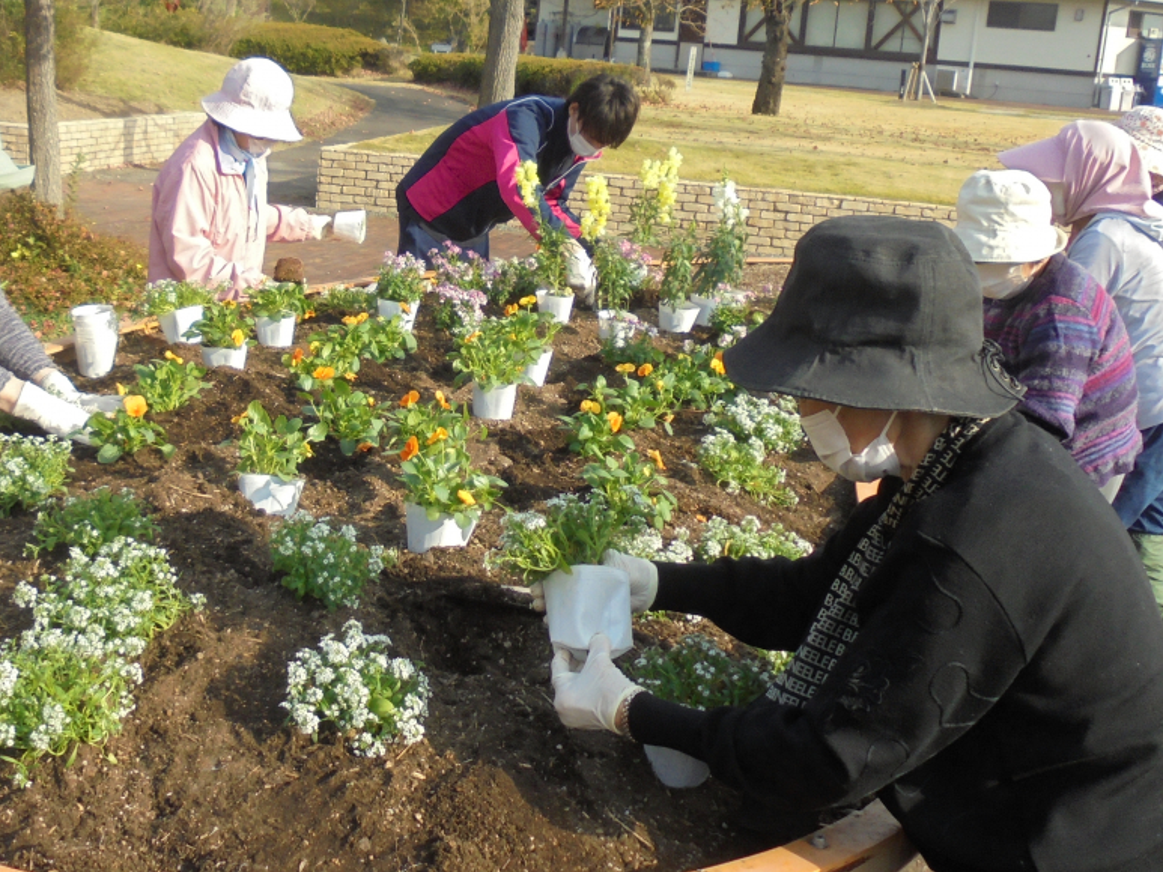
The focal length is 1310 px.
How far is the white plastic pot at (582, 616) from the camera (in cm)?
226.4
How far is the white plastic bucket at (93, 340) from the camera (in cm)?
377.3
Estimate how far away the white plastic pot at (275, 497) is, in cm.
302.7
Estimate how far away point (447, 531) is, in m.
2.859
